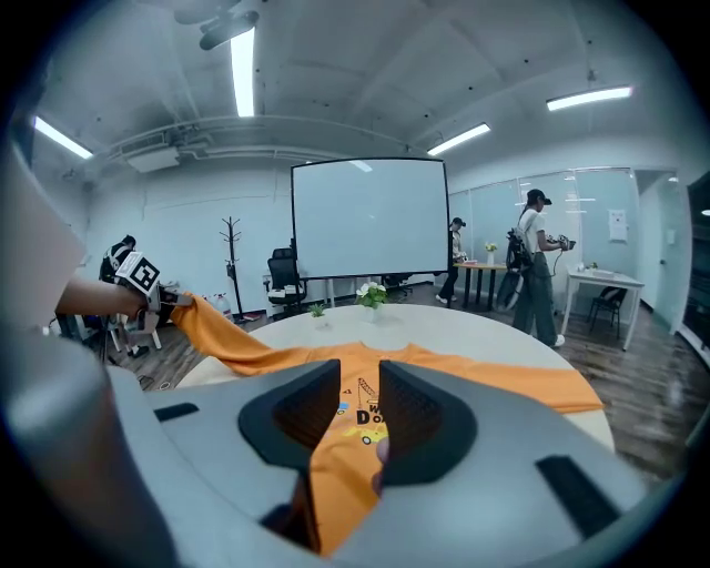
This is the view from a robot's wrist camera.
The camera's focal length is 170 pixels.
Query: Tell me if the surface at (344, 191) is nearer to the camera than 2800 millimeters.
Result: Yes
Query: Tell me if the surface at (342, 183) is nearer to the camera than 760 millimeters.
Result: No
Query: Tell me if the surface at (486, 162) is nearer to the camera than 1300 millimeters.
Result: No
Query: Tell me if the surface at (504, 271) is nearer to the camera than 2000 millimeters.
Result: No
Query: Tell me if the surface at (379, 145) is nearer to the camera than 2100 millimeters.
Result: No
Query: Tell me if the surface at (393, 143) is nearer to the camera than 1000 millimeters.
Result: No
